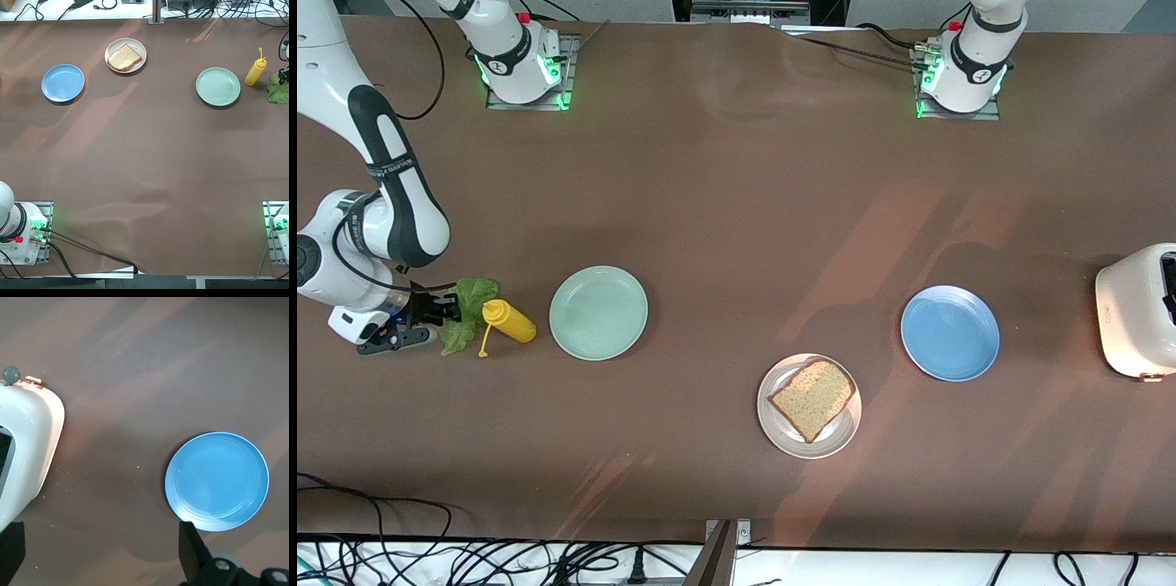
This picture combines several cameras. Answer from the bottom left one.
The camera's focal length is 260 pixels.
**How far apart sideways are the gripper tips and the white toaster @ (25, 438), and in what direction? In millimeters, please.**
114 mm to the left

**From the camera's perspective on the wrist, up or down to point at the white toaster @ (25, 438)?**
up

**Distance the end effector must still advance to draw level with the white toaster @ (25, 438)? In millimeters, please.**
188 mm

